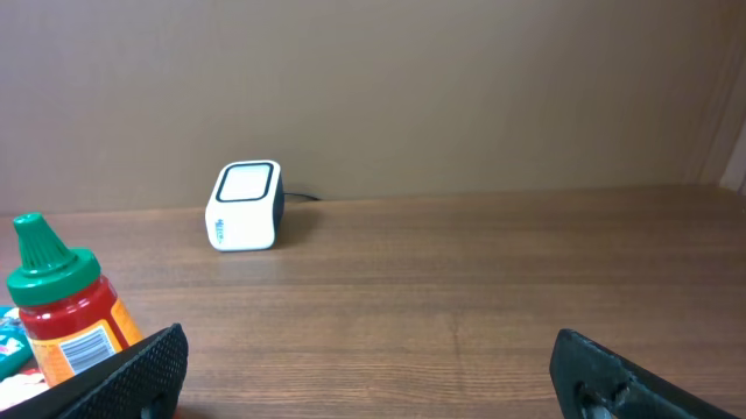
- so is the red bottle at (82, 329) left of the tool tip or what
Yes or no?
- Yes.
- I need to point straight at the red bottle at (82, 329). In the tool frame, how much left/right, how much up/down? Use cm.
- 16.0 centimeters left, 7.7 centimeters down.
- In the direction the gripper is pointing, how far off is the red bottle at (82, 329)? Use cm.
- 8.8 centimeters.
